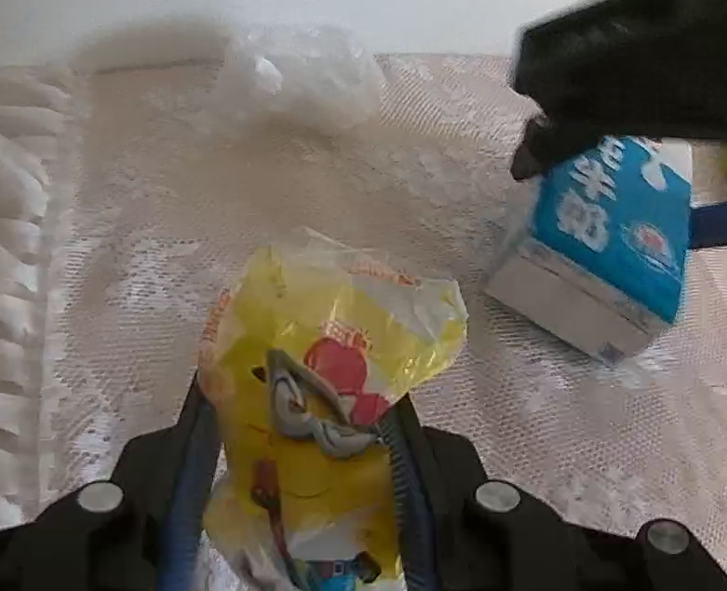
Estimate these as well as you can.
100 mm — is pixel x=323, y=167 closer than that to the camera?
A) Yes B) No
B)
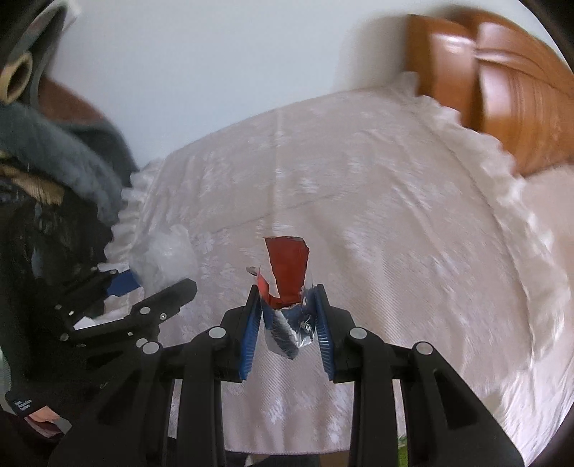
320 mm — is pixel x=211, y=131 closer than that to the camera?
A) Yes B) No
B)
